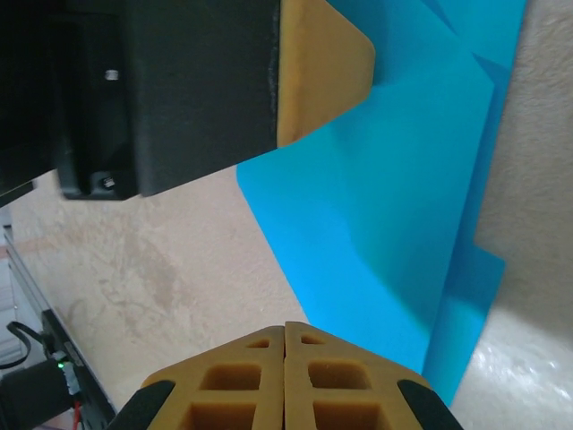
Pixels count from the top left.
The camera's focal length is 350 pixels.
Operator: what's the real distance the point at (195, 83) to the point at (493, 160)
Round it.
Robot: ~0.08 metres.
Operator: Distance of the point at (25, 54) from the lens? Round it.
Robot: ~0.07 metres.
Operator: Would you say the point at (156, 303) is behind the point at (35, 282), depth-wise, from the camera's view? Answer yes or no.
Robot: No.
